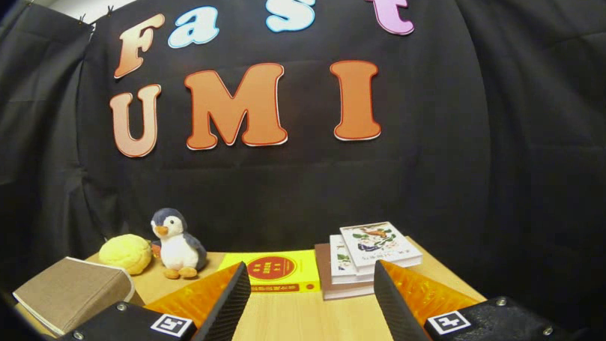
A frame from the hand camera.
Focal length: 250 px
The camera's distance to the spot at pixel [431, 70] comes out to 29.7 inches.
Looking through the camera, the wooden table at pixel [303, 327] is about 14.9 inches away.
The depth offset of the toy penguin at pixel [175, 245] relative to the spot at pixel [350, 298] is 4.8 inches.
